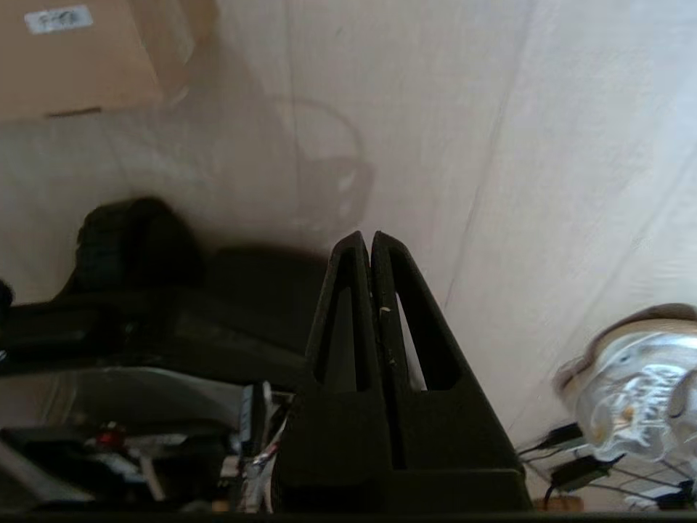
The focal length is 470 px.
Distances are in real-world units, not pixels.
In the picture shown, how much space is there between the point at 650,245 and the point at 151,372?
0.531 metres

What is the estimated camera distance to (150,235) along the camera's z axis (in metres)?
0.492

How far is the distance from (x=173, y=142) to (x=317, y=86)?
0.167 metres

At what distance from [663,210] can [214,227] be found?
0.493m

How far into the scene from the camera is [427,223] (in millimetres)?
528

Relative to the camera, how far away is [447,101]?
428 mm

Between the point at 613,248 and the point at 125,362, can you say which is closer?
the point at 125,362

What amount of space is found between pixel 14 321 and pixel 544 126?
1.695ft

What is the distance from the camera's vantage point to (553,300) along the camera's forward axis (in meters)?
0.601

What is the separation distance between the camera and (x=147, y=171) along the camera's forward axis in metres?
0.508

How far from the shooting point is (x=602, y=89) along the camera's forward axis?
1.344 ft

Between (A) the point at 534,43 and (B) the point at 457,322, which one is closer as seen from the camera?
(A) the point at 534,43

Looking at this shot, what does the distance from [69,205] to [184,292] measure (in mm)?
263

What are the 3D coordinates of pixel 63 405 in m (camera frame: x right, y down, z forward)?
(-0.253, 0.128, 0.401)

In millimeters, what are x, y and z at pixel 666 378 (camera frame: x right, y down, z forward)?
(425, 156, 636)

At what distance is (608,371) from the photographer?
657 millimetres

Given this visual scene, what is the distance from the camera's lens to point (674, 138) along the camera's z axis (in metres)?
0.438

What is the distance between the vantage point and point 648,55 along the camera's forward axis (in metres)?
0.388

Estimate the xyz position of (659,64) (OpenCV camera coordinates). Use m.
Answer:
(0.256, -0.163, 0.392)

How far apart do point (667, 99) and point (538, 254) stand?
0.650 feet
